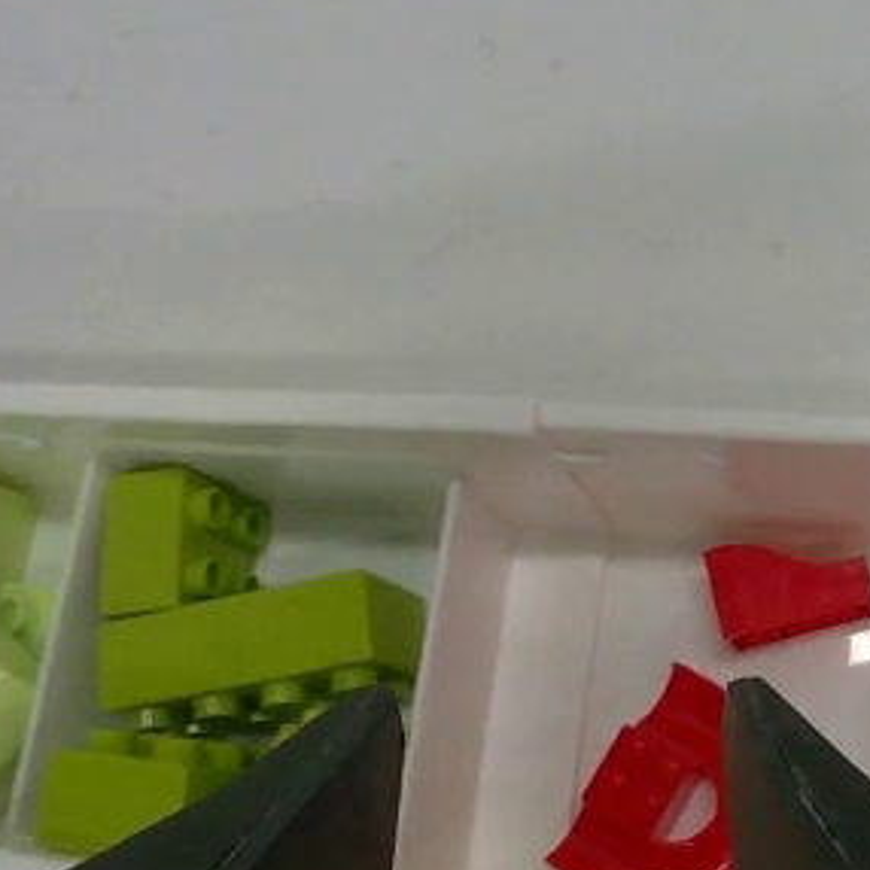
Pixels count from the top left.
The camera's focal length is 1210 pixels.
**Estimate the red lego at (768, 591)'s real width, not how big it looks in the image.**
1.7 centimeters

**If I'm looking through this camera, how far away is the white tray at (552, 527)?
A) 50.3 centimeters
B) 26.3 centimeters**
B

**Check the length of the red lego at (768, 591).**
3.0 centimeters

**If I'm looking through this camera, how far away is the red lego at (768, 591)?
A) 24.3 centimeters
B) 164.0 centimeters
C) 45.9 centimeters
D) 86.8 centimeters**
A

